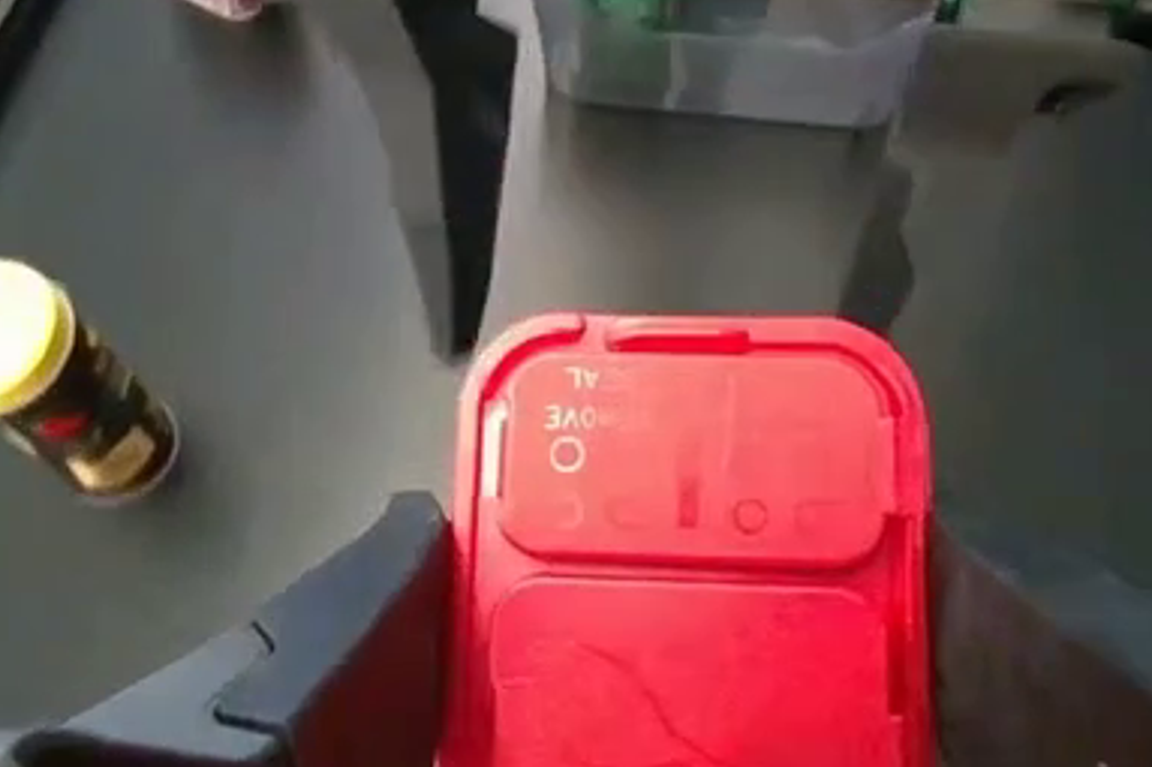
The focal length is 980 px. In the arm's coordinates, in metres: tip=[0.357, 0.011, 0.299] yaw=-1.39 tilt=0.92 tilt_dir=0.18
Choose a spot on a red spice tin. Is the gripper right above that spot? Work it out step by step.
Red spice tin: at (702, 588)
Where the gripper would land: (672, 551)
Error right in the picture ≈ 0.002 m
Error up in the picture ≈ -0.007 m
Picture right, in the arm's axes = (cos(yaw), sin(yaw)) = (cos(-1.39), sin(-1.39)) = (0.180, -0.984)
Picture up, in the arm's axes = (-sin(yaw), cos(yaw)) = (0.984, 0.180)
Move = error right × picture right + error up × picture up = 0.002 × (0.180, -0.984) + (-0.007) × (0.984, 0.180) = (-0.007, -0.003) m
Goal = tip + move = (0.357, 0.011) + (-0.007, -0.003) = (0.350, 0.008) m
Length of the move = √((-0.007)² + (-0.003)²) = 0.008 m
Lined up (within 0.02 m)? 0.008 < 0.02, so yes
